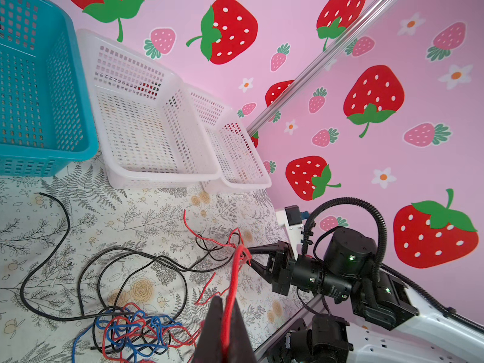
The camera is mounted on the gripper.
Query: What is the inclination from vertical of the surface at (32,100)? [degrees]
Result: 89 deg
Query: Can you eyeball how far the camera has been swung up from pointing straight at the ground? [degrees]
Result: 61 deg
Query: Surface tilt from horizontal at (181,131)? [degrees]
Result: 78 deg
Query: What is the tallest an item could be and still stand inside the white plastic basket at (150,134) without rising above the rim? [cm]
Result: 9.9 centimeters
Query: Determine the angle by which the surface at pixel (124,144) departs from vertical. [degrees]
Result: 88 deg
